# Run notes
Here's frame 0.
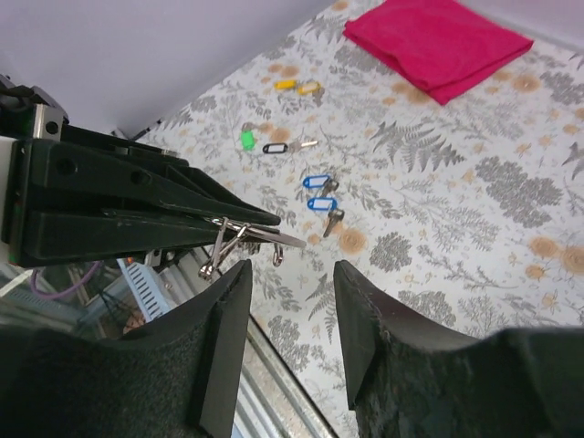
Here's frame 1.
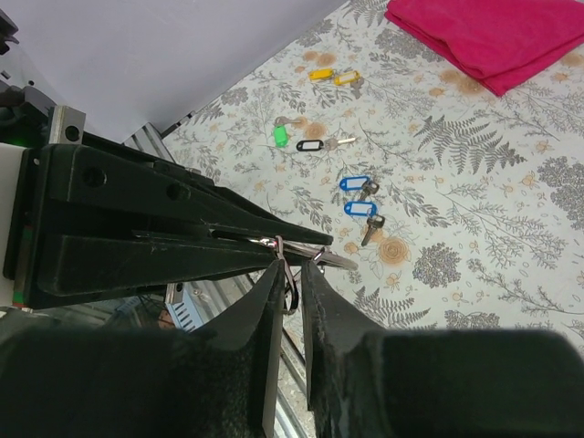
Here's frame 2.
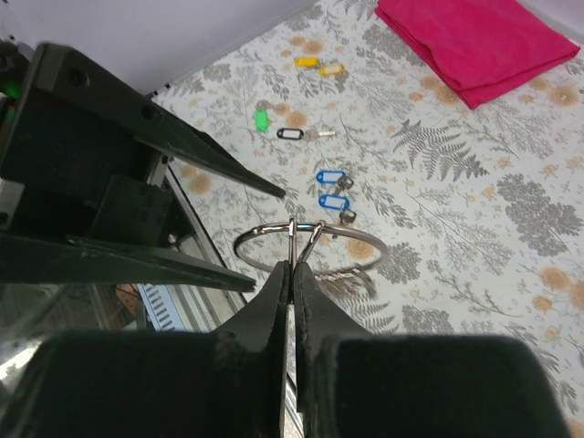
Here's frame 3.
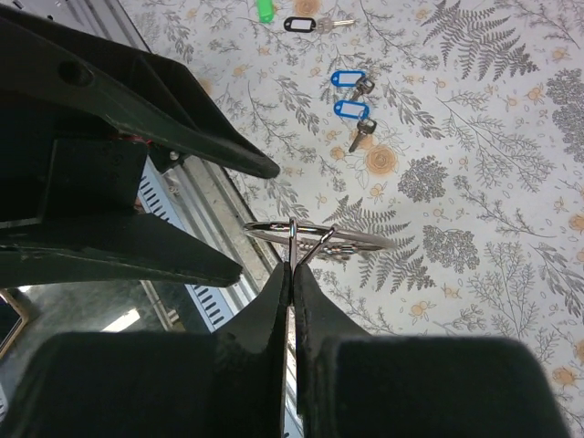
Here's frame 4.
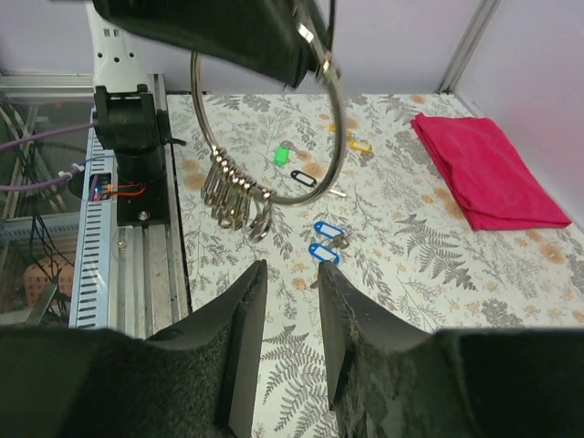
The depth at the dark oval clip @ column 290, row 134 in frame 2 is 0.62m.
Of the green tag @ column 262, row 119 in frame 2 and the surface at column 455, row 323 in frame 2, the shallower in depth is the surface at column 455, row 323 in frame 2.
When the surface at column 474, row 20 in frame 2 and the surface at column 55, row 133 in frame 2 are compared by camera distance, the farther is the surface at column 474, row 20 in frame 2.
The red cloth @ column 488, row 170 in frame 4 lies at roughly 0.69m from the camera.
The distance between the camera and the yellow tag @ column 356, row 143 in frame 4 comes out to 0.70m.
